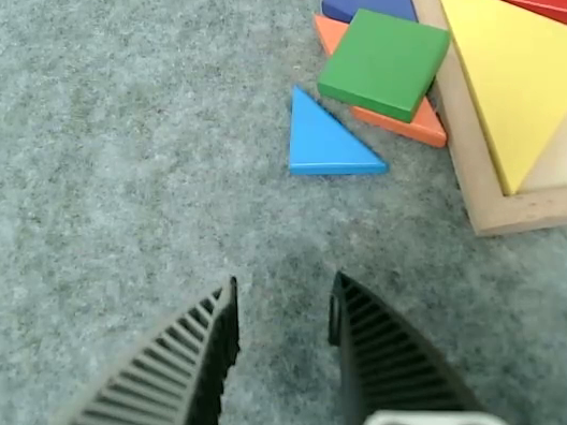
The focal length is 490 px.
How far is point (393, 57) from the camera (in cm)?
16.3
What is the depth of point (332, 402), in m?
0.138
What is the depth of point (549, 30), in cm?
16.0
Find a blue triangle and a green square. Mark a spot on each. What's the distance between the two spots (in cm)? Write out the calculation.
Blue triangle: at (323, 140), depth ≈ 16.3 cm
Green square: at (384, 58), depth ≈ 16.3 cm
Difference across the image ≈ 3.4 cm
Depth difference = 16.3 - 16.3 = 0.0 cm
Straight-line distance = √(difference across the image² + depth difference²) = √(3.4² + 0.0²) = 3.4 cm
